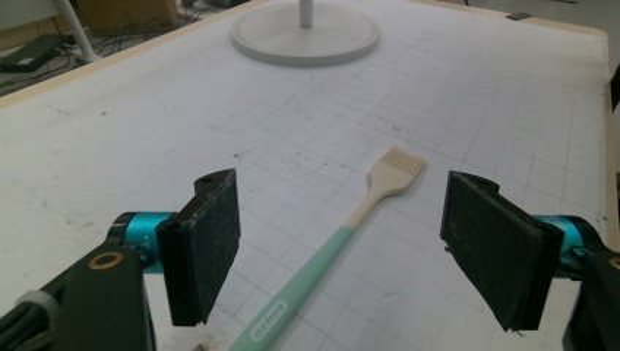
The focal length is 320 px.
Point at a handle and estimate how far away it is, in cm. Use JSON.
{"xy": [259, 334], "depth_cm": 16.4}
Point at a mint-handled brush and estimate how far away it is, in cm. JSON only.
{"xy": [395, 170], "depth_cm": 24.3}
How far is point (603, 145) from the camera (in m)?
0.279
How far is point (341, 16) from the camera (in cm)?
46.9
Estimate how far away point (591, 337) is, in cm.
6.5
